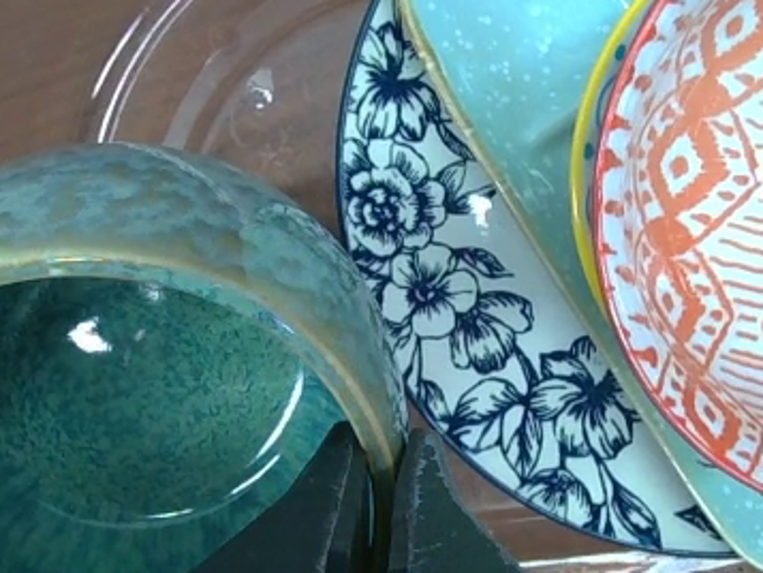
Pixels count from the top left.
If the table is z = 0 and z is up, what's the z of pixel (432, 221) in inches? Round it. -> 2 inches
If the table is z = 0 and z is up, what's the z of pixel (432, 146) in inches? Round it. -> 2 inches
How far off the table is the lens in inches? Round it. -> 11 inches
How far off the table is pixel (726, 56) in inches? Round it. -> 4 inches
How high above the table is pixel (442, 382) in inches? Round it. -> 2 inches
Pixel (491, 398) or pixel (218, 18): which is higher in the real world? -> pixel (491, 398)
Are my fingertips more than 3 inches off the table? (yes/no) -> yes
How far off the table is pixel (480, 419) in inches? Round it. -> 2 inches
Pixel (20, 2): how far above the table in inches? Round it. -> 0 inches
